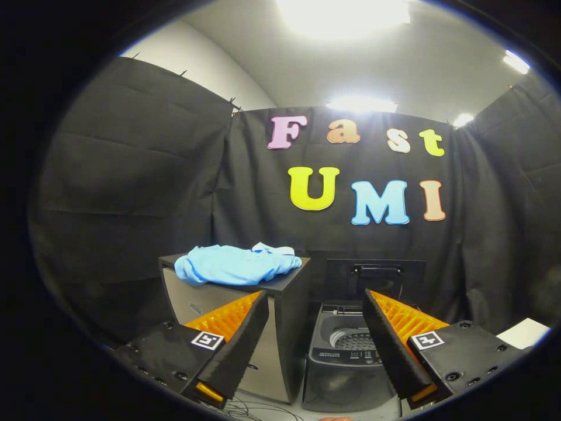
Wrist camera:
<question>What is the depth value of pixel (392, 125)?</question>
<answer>1.16 meters</answer>
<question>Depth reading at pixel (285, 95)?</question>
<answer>2.57 meters</answer>
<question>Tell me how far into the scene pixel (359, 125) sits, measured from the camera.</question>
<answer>1.21 meters</answer>
